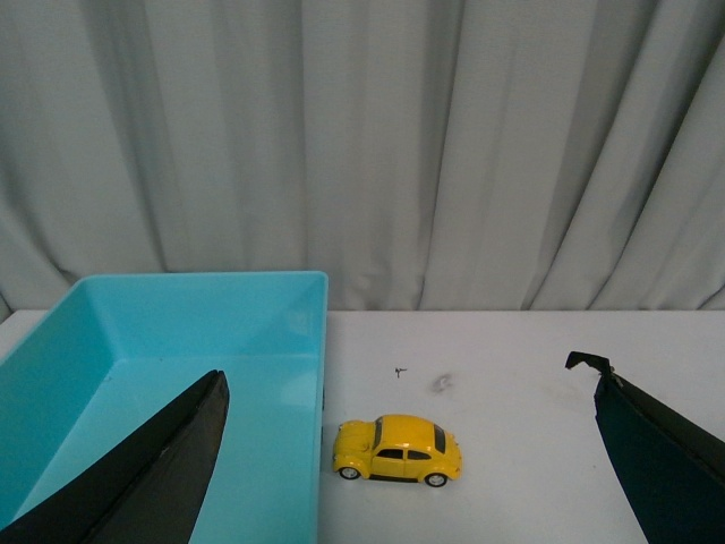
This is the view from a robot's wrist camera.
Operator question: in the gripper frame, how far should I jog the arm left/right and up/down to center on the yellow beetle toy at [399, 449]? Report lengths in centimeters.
Go 2.0 cm right and 22.1 cm down.
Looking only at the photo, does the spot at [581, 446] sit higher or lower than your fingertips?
The spot at [581, 446] is lower in the photo.
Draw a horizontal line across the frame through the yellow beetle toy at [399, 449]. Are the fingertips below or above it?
The fingertips appear above the yellow beetle toy at [399, 449] in the frame.
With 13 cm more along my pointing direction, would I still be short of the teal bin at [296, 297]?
Yes.
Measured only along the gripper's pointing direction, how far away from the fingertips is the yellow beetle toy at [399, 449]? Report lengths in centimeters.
Approx. 16.0 cm.
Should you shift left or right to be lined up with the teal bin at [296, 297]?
That's left.
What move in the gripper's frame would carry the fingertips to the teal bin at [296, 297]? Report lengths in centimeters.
You'd move 7.5 cm left, 17.5 cm down and 30.9 cm forward.
